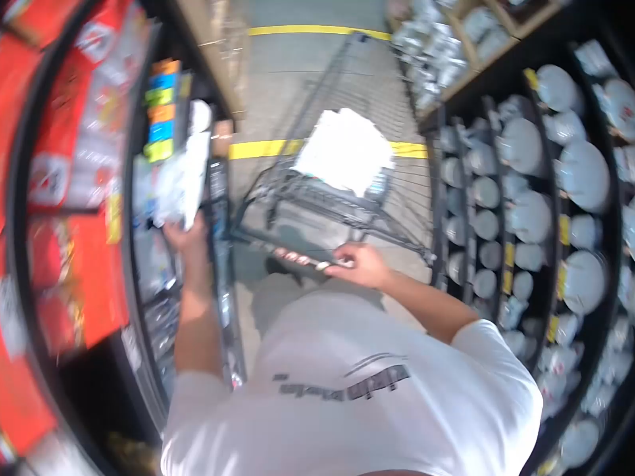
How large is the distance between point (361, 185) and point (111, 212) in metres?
0.864

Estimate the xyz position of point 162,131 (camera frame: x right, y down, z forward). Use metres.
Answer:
(-0.442, -0.317, 0.558)

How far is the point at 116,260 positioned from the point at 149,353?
0.222m

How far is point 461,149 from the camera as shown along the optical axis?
1.096m

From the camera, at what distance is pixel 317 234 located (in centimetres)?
134.0

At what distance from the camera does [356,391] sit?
0.719 ft

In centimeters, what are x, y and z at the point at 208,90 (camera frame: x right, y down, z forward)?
(-46.0, -65.4, 84.6)

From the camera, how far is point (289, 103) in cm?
136.4

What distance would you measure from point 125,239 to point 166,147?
0.357m

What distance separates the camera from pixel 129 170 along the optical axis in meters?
0.380

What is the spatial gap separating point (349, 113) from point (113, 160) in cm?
89.3

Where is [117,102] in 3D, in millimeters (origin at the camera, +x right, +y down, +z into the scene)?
(-407, -292, 318)

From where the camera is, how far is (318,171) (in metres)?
0.944

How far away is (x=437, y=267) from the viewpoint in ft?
4.725

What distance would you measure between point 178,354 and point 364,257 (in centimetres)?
40.1

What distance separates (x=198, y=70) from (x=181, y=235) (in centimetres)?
74.6

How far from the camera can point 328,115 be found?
92.8cm

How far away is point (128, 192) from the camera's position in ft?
1.253
